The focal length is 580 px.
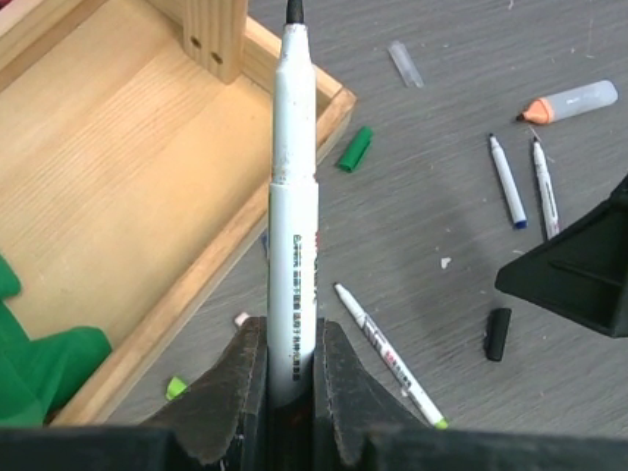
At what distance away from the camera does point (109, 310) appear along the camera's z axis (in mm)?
391

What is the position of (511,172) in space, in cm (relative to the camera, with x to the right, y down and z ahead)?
(16.7, -5.3, 49.6)

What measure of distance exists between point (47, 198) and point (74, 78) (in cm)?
10.2

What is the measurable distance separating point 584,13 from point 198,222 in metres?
0.428

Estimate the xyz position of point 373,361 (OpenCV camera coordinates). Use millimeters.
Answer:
(43, 93, 419)

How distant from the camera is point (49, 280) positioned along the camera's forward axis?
39.0cm

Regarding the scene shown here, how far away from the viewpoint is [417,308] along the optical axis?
0.439 meters

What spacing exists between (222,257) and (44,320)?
13.1 centimetres

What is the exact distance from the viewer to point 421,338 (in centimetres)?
43.2

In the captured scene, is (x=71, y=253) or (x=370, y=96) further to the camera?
(x=370, y=96)

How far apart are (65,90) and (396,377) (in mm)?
332

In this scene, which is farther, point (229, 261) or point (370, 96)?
point (370, 96)

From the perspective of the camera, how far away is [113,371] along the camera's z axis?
0.334 metres

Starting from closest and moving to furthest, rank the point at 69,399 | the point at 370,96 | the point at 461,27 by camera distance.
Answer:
1. the point at 69,399
2. the point at 370,96
3. the point at 461,27

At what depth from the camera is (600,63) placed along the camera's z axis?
1.819 feet

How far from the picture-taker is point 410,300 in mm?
441

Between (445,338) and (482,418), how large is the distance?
0.064 m

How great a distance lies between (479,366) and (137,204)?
28.2cm

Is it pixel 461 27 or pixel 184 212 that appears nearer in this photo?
pixel 184 212

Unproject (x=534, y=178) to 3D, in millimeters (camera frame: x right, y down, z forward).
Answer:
(188, -48, 498)

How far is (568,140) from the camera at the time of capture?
1.698 feet

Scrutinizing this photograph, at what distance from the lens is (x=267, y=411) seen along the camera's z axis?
117 mm

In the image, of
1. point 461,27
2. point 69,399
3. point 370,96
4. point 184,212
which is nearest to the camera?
point 69,399
